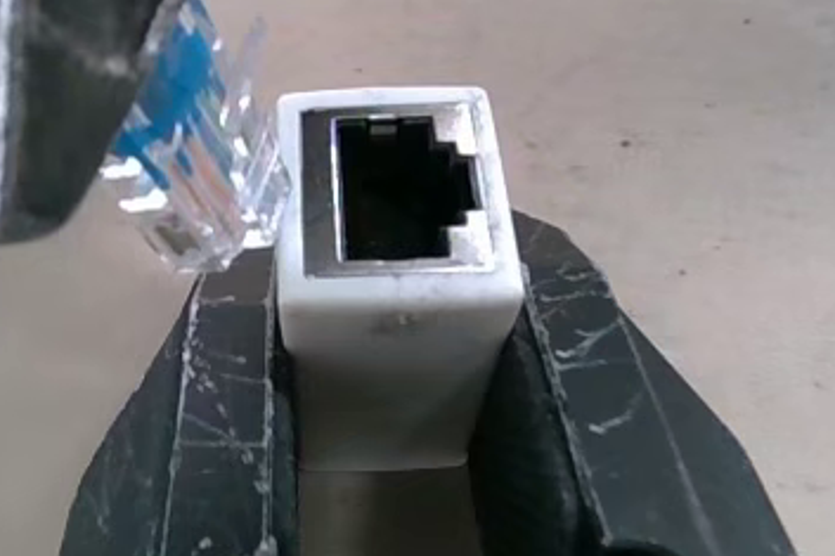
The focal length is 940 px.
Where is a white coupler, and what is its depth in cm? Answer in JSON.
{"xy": [389, 275], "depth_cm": 6.8}
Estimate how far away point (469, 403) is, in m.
0.079
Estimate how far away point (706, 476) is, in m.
0.060
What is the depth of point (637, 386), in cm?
6.6
